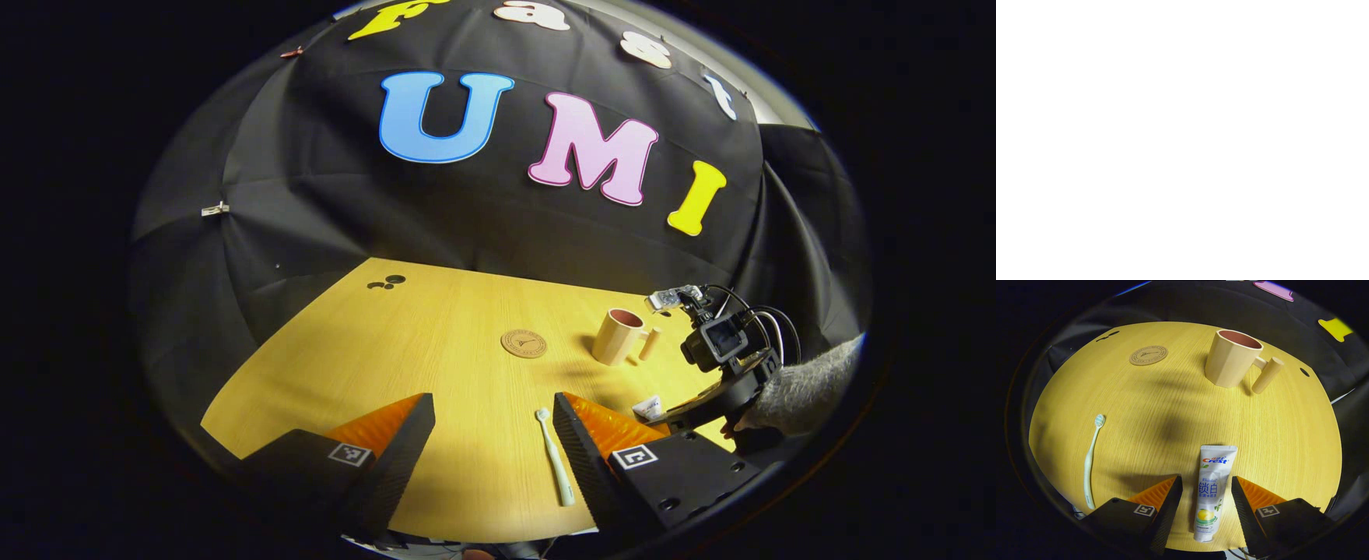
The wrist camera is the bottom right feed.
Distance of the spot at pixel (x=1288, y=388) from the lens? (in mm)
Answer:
220 mm
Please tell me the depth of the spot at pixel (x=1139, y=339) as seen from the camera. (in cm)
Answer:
29.1 cm
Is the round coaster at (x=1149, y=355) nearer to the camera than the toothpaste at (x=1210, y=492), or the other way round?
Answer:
the toothpaste
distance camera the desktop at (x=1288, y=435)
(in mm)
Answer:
166 mm
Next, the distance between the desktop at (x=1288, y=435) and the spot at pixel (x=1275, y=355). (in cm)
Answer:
34.7 cm
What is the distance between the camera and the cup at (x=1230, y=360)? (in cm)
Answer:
14.9 cm
